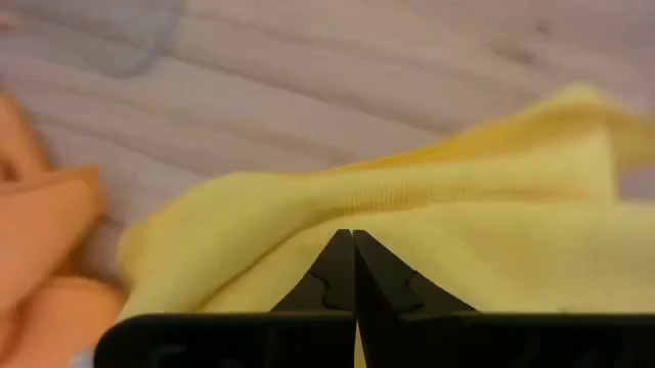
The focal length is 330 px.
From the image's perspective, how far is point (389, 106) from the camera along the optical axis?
174mm

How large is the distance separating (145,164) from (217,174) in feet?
0.136

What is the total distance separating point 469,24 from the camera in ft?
0.583

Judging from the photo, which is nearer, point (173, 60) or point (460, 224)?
point (460, 224)

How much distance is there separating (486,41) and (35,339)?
0.274 meters

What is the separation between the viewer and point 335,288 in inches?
2.63

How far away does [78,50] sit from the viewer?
0.646ft

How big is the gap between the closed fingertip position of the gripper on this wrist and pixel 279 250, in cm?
6.0

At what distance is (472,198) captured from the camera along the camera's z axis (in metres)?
0.156

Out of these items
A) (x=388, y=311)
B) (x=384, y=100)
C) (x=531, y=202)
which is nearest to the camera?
(x=388, y=311)

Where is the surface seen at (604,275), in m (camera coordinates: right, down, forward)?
(0.123, 0.040, 0.145)

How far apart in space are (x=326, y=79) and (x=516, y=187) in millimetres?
109

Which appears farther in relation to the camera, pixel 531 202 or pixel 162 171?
pixel 162 171

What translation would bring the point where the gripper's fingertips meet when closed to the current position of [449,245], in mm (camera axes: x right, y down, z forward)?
(46, 9, 44)

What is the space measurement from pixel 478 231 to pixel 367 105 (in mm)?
83

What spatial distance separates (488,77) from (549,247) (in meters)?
0.089

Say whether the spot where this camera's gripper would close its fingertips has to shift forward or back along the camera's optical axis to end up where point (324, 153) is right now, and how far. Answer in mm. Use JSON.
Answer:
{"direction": "forward", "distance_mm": 63}

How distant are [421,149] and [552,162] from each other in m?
0.058

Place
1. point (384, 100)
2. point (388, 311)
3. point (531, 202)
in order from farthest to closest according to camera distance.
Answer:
point (384, 100)
point (531, 202)
point (388, 311)

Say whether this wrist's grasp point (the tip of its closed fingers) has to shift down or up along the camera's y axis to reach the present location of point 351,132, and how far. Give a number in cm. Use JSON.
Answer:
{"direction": "up", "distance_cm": 4.6}

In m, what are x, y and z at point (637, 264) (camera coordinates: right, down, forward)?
(0.136, 0.034, 0.144)

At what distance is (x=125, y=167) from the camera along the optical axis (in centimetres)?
18.1

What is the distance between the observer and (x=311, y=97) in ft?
0.584

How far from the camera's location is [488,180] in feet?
0.507

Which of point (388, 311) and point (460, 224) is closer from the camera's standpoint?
point (388, 311)

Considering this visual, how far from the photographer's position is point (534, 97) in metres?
0.168

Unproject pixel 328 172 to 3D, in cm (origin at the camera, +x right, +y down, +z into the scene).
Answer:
(0.1, -0.7, 16.7)
